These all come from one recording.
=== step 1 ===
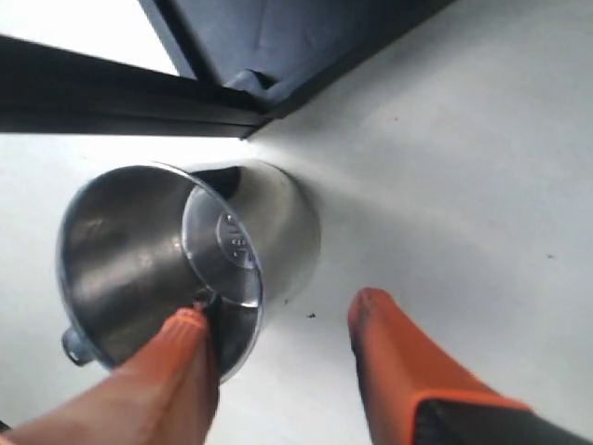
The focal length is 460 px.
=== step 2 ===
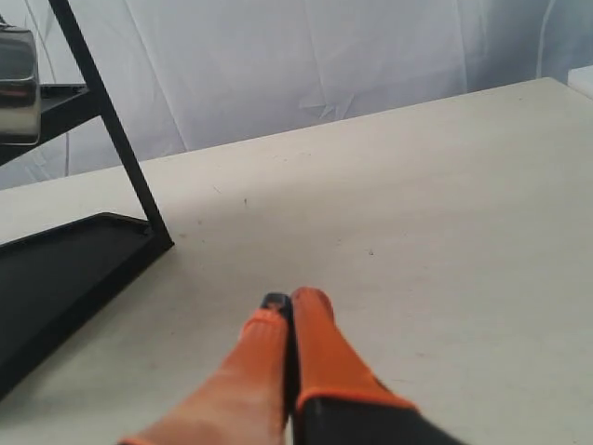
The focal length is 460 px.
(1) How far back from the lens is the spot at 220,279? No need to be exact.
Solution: Approx. 43 centimeters
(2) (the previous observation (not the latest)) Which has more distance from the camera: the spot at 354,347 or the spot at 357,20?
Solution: The spot at 357,20
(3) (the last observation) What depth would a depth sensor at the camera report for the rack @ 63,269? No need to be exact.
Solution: Approx. 46 centimeters
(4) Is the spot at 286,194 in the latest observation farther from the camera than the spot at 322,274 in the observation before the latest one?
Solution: Yes
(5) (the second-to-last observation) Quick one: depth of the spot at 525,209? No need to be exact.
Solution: Approx. 19 centimeters
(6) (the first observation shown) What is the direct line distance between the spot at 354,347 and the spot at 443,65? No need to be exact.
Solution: Approx. 12 centimeters
